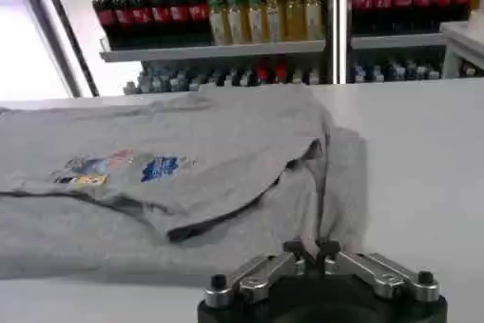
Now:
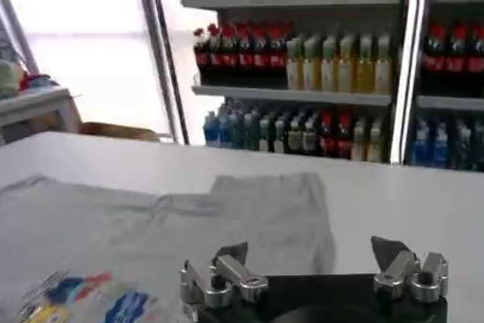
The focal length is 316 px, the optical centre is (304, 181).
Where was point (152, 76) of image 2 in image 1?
[45, 53]
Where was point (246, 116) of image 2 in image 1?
[172, 81]
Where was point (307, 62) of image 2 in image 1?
[232, 11]
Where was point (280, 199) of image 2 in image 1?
[239, 125]
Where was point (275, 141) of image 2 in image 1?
hidden
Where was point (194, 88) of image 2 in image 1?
[103, 54]
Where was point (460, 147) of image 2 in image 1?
hidden
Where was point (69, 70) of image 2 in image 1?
out of view
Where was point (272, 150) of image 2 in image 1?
hidden
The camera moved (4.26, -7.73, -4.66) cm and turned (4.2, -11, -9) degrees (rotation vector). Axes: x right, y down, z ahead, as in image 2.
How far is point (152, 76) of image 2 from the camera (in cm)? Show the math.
In image 1: (45, 53)
Lens distortion: small
With the camera's turn undone = (45, 53) rotated by (-4.2, 11, 9) degrees = (156, 63)
Shift in y = 63 − 76 = -13 px
Pixels from centre = 63 − 181 = -118 px
Depth = (focal length × move down − pixels from centre × move ahead) ÷ shift = (316 × (-7.73) − (-118) × (-4.66)) ÷ (-13) = (-2442.68 − 549.88) ÷ (-13) = -2992.56 ÷ (-13) = 230.2 cm
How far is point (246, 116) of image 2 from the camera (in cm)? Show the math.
In image 1: (172, 81)
Lens distortion: small
With the camera's turn undone = (172, 81) rotated by (-4.2, 11, 9) degrees = (254, 97)
Shift in y = 97 − 116 = -19 px
Pixels from centre = 97 − 181 = -84 px
Depth = (focal length × move down − pixels from centre × move ahead) ÷ shift = (316 × (-7.73) − (-84) × (-4.66)) ÷ (-19) = (-2442.68 − 391.44) ÷ (-19) = -2834.12 ÷ (-19) = 149.2 cm
